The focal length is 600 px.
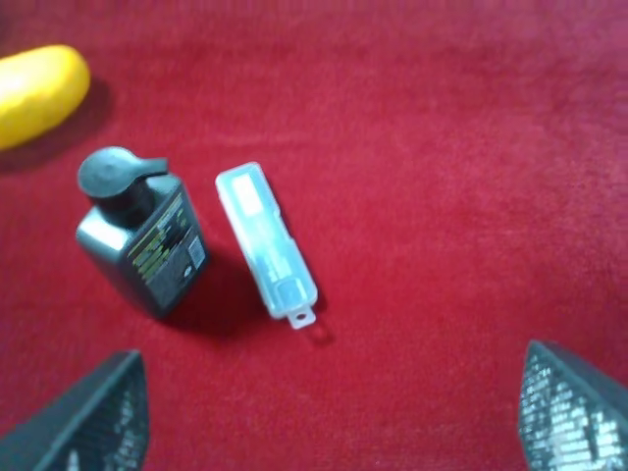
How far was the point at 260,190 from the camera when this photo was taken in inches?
18.03

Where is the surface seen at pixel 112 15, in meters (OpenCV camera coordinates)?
(-0.191, -0.206, 0.564)

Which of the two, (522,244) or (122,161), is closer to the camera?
(122,161)

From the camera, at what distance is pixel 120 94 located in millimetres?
521

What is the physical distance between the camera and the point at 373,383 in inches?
15.88

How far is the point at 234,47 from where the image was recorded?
544mm

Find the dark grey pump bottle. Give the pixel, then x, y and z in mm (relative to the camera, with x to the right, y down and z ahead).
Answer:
(142, 240), at (-101, 3, 350)

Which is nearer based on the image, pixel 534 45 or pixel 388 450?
pixel 388 450

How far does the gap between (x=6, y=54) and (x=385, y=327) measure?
1.370 ft

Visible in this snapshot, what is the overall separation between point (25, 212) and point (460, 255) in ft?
1.102

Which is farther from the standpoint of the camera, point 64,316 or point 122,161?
point 64,316

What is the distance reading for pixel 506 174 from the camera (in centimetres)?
47.9

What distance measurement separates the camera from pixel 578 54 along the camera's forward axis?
1.757 feet

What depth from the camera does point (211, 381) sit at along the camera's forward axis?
1.333 feet

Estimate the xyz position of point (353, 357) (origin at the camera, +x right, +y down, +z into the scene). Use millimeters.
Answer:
(26, 84, 411)

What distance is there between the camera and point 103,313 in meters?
0.429

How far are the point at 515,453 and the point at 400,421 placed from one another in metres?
0.073

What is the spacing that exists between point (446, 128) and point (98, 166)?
29.2 centimetres
